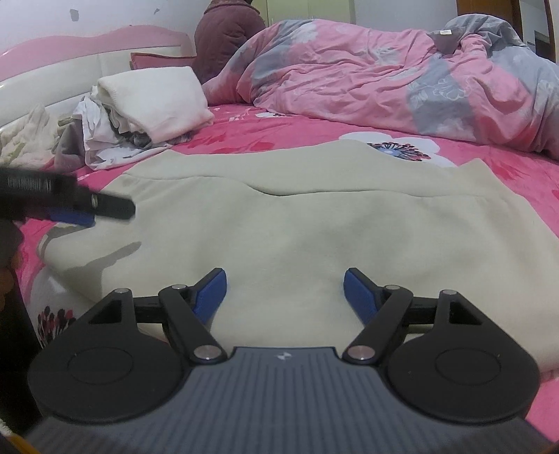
1. Compute the depth of the spot at <91, 152> in camera coordinates. Roughly is fine.
Around 443 millimeters.
2. Camera distance of the spot at <387, 14>? Roughly is fine.
Around 1731 millimeters.
3. Using depth, how far is the spot at <382, 225> from the spot at <114, 25>? Roughly is fine.
Around 1636 millimeters.
4. For this image, determine the depth of the spot at <387, 340>. Roughly is fine.
Around 60 millimeters.
5. Based on this photo, what's the distance between the spot at <389, 339> and the spot at <387, 340>? Roughly is fine.
Around 1 millimeter.
6. Can you tell how far the spot at <382, 225> is from the camera? Roughly is fine.
Around 167 millimeters.
7. Which one is closer up, the spot at <137, 24> or the spot at <389, 339>?
The spot at <389, 339>.
8. what is distance of the spot at <114, 25> to the camera
Roughly is fine.
Around 910 millimeters.
